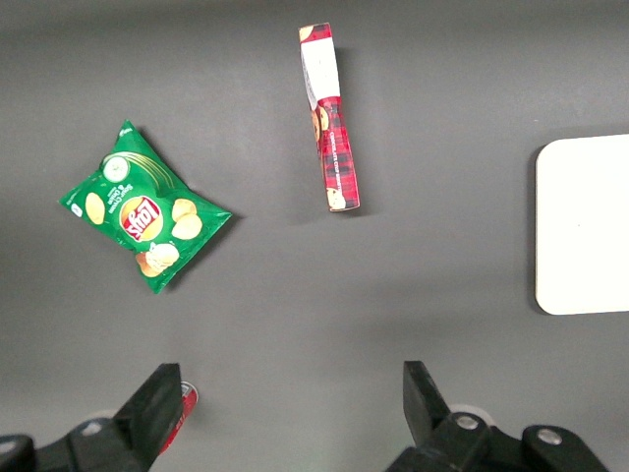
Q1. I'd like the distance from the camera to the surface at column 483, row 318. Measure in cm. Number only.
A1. 55.1

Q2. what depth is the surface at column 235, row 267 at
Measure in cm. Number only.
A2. 54.2

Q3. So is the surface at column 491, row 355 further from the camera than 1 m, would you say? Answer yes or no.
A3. no

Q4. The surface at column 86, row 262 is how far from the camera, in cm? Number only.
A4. 54.7

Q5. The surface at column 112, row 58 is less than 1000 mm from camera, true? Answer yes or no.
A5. yes

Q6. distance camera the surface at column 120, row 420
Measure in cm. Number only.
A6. 11.5

